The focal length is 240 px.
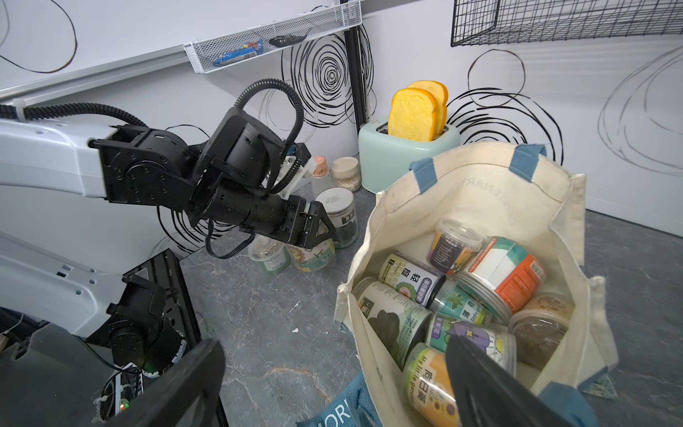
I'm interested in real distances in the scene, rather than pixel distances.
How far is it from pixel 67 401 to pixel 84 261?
28.2 centimetres

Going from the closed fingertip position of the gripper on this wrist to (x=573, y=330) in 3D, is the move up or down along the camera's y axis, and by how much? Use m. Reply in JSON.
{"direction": "down", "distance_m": 0.035}

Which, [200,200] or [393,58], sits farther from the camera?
[393,58]

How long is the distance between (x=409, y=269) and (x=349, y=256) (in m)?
0.167

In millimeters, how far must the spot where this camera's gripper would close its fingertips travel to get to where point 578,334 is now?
195

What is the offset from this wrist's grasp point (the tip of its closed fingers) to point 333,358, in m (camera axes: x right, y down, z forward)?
(-0.003, 0.157, 0.269)

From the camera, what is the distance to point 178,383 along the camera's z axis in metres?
0.070

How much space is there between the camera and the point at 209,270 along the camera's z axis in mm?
559

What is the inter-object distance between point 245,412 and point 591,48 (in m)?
0.781

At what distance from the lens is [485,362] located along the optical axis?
76 millimetres

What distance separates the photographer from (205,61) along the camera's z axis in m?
0.490

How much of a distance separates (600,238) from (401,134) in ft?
1.306

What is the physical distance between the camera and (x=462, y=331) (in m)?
0.273

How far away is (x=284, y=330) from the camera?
0.414 metres

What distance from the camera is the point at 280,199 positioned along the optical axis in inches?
13.16

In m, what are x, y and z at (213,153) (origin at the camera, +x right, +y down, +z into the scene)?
(-0.127, -0.058, 0.251)

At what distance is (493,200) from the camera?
361mm

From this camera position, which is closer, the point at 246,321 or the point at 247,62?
the point at 246,321

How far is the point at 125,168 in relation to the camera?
22.3 cm

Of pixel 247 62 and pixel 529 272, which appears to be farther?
pixel 247 62

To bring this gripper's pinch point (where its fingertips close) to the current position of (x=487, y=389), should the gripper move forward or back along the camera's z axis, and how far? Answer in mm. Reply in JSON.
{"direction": "back", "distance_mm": 24}

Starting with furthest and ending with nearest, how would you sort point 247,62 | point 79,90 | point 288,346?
point 247,62
point 79,90
point 288,346

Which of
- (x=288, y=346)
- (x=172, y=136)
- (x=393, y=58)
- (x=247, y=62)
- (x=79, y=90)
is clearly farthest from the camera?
(x=393, y=58)

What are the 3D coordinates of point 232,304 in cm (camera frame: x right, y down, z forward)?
(-20.3, 17.0, 47.4)

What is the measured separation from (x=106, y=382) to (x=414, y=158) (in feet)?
2.147

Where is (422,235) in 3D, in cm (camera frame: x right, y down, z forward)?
(14.8, 3.6, 40.0)

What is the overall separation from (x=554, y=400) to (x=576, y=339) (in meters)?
0.045
